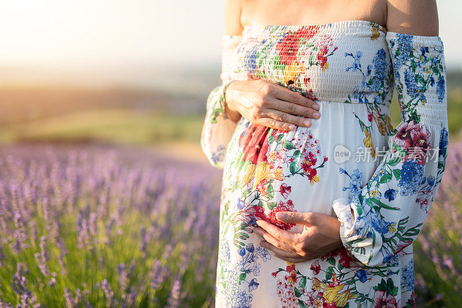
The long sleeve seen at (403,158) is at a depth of 0.969 meters.
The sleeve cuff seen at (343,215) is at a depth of 0.956 meters.
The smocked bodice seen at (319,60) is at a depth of 1.014 meters.
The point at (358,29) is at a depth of 1.005 meters.
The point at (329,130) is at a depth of 1.030 meters.
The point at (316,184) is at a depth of 1.010 meters.
